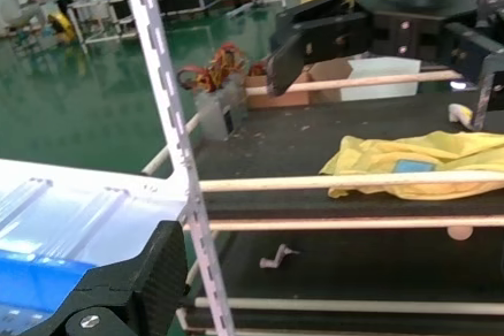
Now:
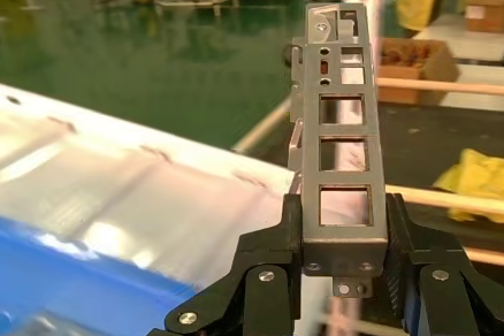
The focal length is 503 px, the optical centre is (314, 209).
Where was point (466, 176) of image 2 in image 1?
[341, 159]
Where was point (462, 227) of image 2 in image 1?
[337, 202]
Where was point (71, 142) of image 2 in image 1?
out of view
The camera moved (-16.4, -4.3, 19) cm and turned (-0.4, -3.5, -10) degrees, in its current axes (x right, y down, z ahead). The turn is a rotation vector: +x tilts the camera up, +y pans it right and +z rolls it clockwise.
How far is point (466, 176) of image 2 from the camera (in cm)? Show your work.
Match in image 1: (341, 159)
Lens distortion: small
With the camera's turn undone = (341, 159) rotated by (0.4, 3.5, 10) degrees = (380, 163)
Disparity in x = 380 - 466 = -86 px
Pixels from centre = 380 - 314 = 66 px
Depth = (focal length * move right - pixels from centre * move ahead) / disparity = (503 * (-16.4) - 66 * 19) / (-86) = (-8249.2 - 1254) / (-86) = -9503.2 / (-86) = 110.5 cm
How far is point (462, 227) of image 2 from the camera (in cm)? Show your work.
Match in image 1: (337, 202)
Lens distortion: small
With the camera's turn undone = (337, 202) rotated by (0.4, 3.5, 10) degrees = (369, 205)
Disparity in x = 369 - 462 = -93 px
Pixels from centre = 369 - 314 = 55 px
Depth = (focal length * move right - pixels from centre * move ahead) / disparity = (503 * (-16.4) - 55 * 19) / (-93) = (-8249.2 - 1045) / (-93) = -9294.2 / (-93) = 99.9 cm
